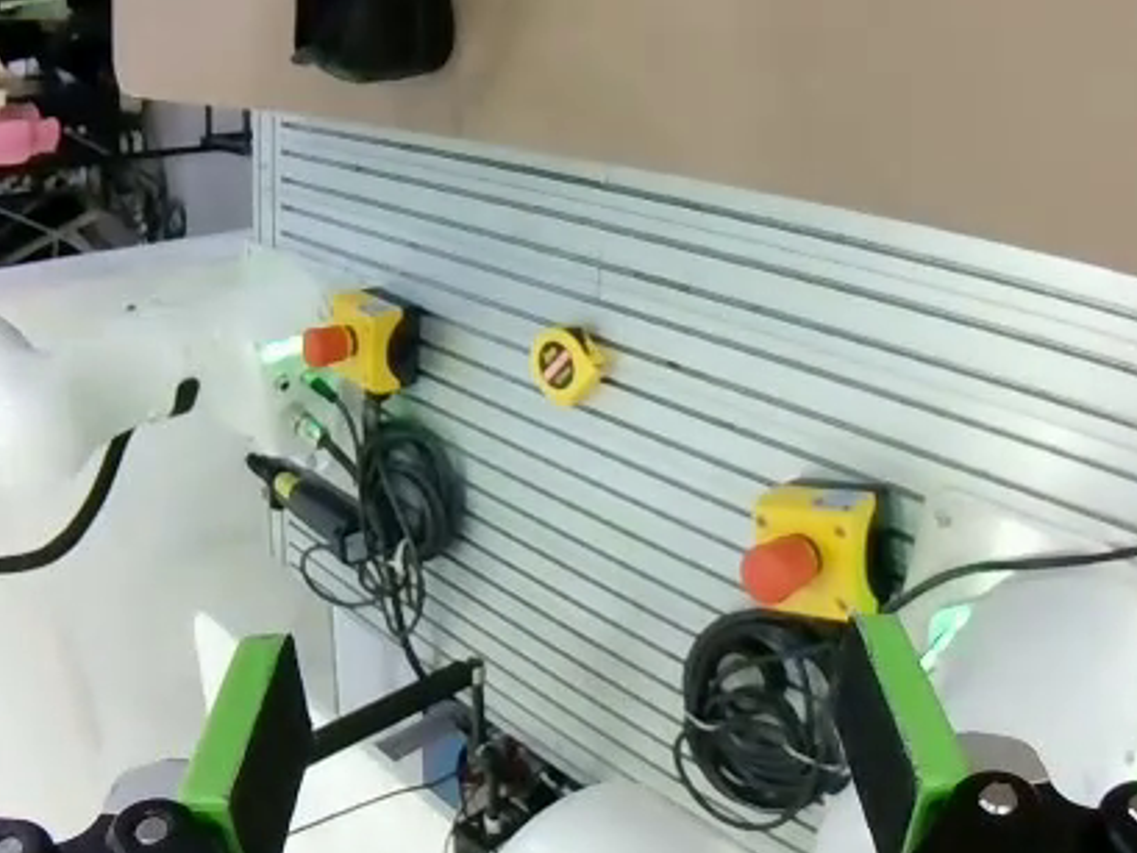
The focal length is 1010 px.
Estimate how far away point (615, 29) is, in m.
0.540
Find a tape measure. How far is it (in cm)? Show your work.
Location: (565, 354)
Edge pixels: (568, 329), (568, 404)
Size in the image = 404 - 329 = 75 px
True size ≈ 5.9 cm
Depth = focal length * true size / size in the image = 1010 * 5.9 / 75 = 79.5 cm
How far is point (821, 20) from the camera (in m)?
0.453
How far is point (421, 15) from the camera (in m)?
0.598
